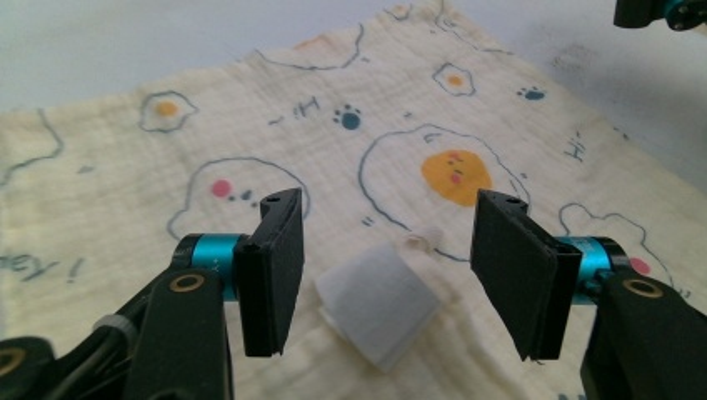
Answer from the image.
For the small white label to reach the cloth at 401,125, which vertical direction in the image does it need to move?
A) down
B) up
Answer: B
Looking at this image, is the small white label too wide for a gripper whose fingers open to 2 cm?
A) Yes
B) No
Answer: A
